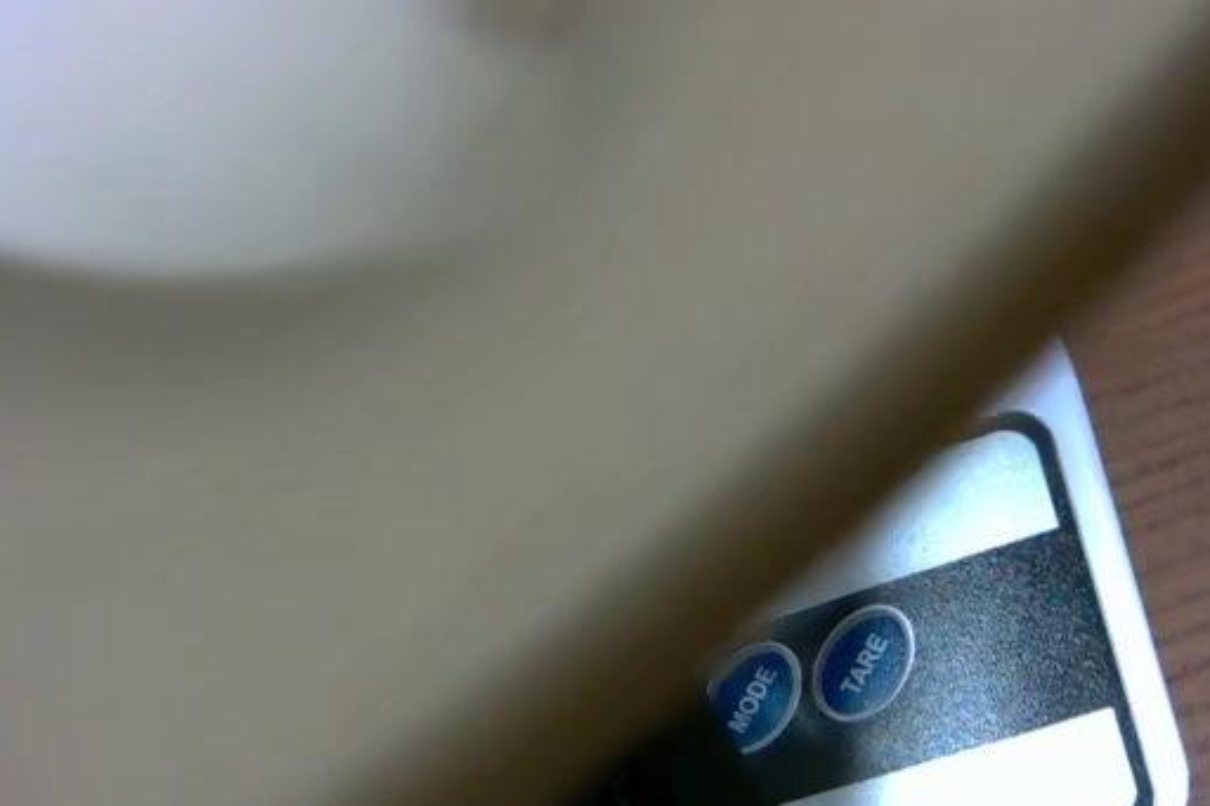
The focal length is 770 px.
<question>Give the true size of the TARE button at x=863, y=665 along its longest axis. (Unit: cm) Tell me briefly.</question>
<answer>The span of the TARE button at x=863, y=665 along its longest direction is 1.6 centimeters.</answer>
